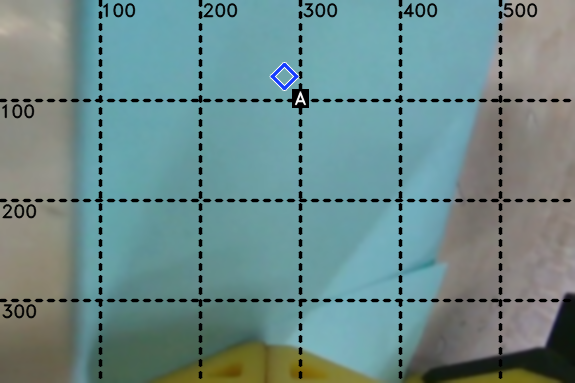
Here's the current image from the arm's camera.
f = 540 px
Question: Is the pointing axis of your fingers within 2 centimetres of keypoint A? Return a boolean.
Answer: false

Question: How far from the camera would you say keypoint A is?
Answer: 7.9 centimetres

